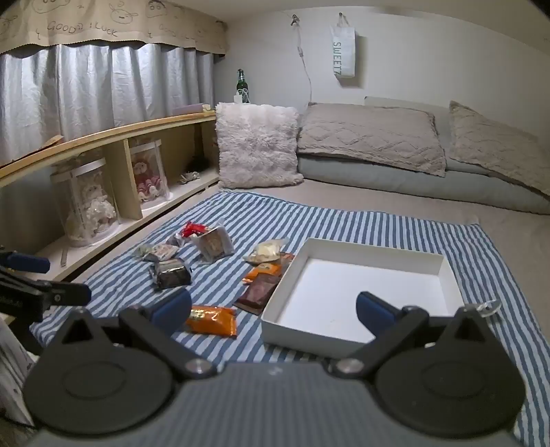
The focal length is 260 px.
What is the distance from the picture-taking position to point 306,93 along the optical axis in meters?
1.34

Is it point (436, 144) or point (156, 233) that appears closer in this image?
point (156, 233)

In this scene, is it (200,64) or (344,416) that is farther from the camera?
(200,64)

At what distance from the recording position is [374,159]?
3.385ft

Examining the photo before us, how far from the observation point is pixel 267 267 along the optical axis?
520 mm

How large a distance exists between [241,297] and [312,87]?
1.31 metres

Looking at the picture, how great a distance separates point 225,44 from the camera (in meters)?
1.31

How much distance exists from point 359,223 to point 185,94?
1.10m

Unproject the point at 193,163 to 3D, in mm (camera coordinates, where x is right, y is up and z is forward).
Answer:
(-426, 353, 1242)

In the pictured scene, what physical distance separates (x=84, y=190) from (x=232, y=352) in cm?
57.4

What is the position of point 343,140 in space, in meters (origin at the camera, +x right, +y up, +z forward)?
(0.304, 0.409, 1.061)

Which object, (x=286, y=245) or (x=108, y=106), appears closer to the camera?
(x=286, y=245)

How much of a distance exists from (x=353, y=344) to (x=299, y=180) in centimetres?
90.0

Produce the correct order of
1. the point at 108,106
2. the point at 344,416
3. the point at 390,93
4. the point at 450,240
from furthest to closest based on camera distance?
the point at 390,93, the point at 108,106, the point at 450,240, the point at 344,416

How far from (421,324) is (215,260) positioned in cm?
53.3

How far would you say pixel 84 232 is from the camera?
554mm

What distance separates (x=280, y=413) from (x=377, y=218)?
781 millimetres

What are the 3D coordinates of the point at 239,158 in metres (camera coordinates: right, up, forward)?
(-0.143, 0.294, 0.986)

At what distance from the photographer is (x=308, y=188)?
106.7 cm

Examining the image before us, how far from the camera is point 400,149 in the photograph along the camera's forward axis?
988mm

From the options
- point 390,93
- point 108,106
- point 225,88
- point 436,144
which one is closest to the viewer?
point 108,106

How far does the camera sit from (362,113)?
114.3 cm

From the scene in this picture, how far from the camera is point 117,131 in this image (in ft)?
1.82
